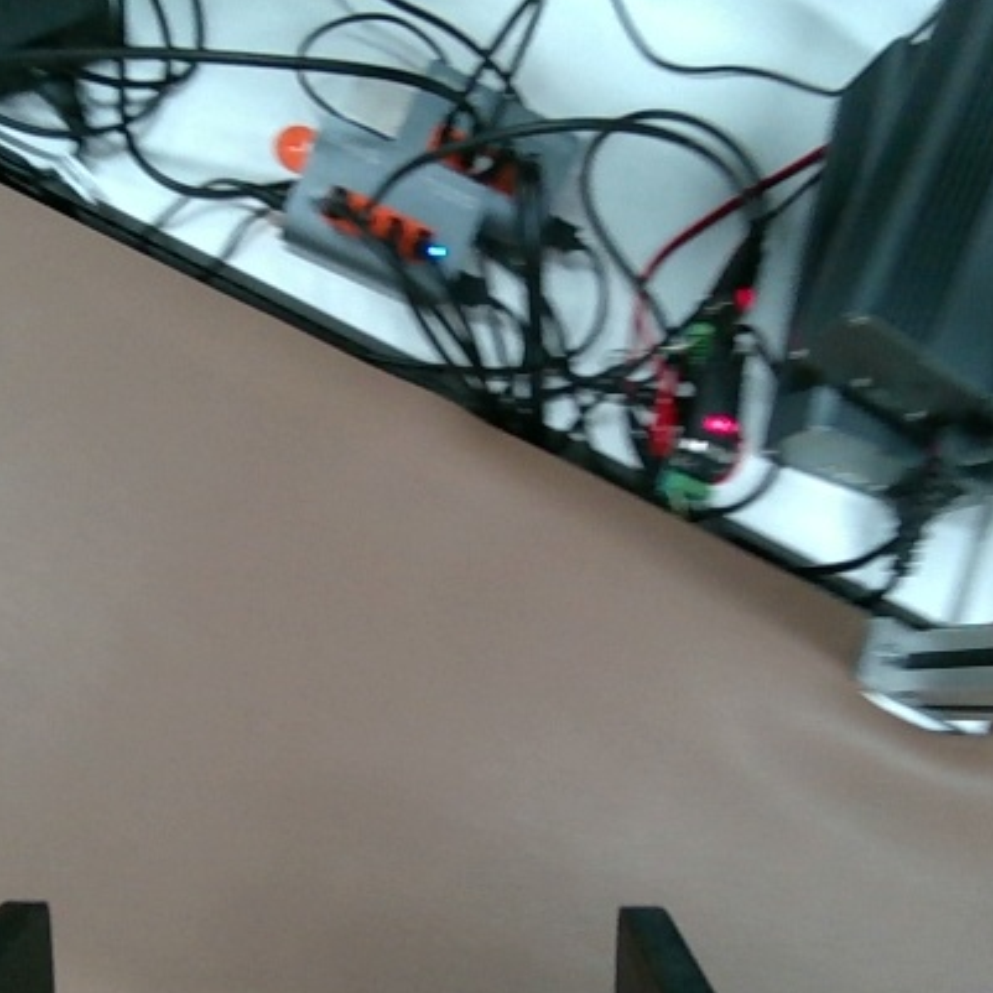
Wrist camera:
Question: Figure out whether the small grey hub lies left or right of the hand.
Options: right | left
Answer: right

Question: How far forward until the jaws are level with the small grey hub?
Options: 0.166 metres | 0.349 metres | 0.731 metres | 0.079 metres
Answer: 0.349 metres

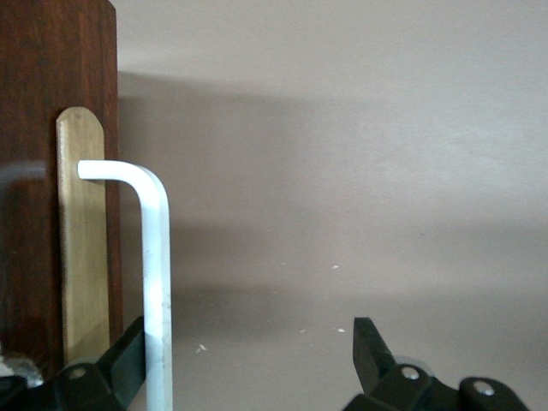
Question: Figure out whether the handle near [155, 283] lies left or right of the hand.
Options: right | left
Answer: left

